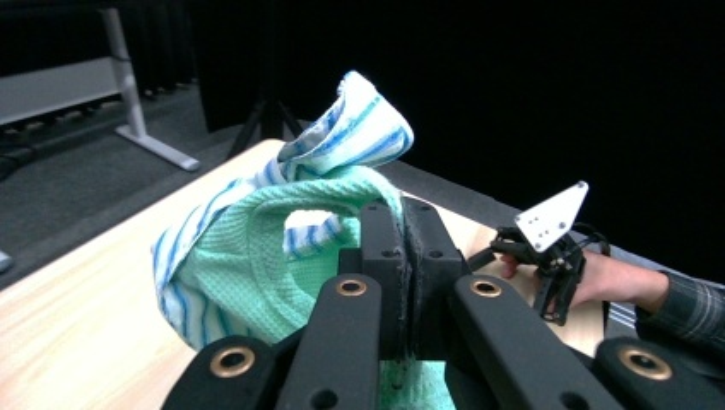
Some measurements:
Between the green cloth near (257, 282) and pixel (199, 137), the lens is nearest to the green cloth near (257, 282).
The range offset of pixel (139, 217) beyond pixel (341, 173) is 36.6 cm.
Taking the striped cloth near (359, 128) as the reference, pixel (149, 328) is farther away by 25.5 cm.
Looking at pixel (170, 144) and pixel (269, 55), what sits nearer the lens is pixel (269, 55).
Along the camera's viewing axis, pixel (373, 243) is 8.5 cm out.
